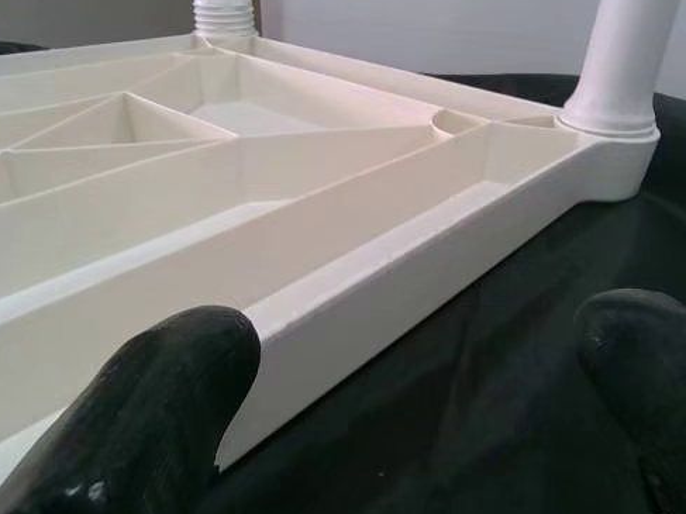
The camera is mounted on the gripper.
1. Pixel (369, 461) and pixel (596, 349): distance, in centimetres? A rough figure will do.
7 centimetres
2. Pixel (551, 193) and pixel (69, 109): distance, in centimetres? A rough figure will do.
23 centimetres
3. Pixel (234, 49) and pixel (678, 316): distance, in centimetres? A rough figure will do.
46 centimetres
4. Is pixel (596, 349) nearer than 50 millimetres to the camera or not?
No
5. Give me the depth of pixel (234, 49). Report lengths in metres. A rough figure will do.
0.48 metres
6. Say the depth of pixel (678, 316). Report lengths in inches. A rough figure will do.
3 inches
